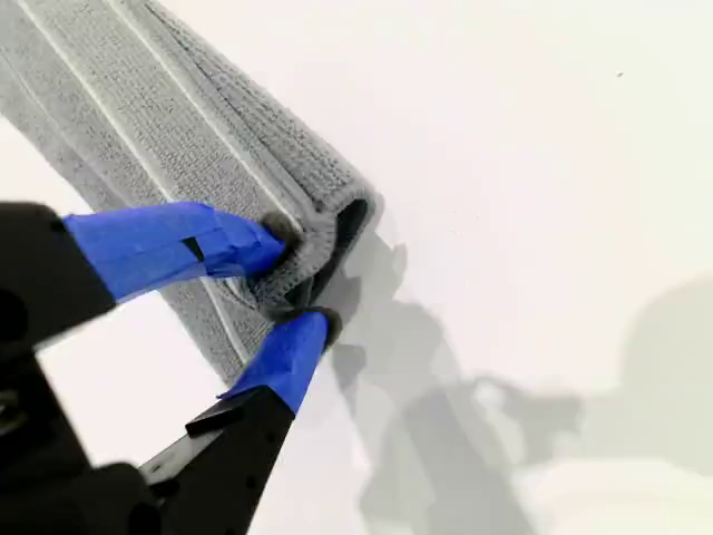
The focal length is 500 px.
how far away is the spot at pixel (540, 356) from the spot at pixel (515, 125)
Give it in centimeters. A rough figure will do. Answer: 6cm
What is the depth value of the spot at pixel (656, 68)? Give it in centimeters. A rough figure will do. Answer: 11cm
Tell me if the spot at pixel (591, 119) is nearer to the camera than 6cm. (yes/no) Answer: no
